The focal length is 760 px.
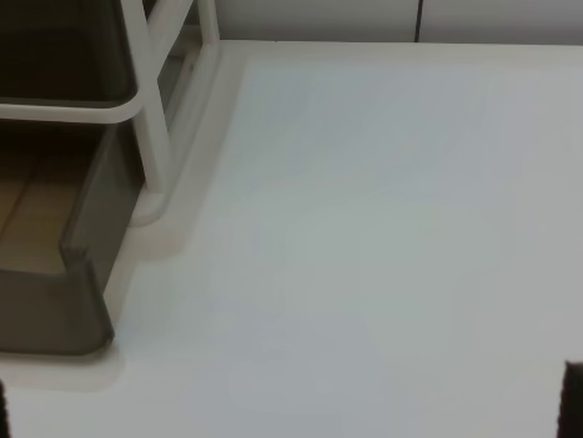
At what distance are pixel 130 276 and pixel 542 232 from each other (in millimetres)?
264

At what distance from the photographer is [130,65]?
0.432 m

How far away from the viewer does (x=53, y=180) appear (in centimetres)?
51.5

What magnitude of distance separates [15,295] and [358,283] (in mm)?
200

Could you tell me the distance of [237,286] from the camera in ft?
1.528

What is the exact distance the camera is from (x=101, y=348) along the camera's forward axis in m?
0.431

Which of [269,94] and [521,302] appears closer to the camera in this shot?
[521,302]

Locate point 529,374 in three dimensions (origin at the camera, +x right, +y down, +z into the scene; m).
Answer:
(0.130, 0.085, 0.426)

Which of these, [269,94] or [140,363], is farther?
[269,94]

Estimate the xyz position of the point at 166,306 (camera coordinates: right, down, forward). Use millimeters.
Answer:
(-75, 53, 454)

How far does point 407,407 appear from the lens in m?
0.411

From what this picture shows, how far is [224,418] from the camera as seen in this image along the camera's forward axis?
40.4 cm

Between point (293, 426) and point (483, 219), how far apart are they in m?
0.196

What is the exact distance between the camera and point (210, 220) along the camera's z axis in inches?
19.89

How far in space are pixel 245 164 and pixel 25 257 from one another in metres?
0.165

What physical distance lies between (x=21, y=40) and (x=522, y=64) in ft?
1.315

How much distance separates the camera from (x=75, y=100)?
17.14 inches

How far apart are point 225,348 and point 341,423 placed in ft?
0.257

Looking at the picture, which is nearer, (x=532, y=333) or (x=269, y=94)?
(x=532, y=333)

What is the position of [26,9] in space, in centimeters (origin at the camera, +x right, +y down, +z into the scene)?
(-13.9, -11.0, 39.7)

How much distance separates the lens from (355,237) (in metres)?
0.494
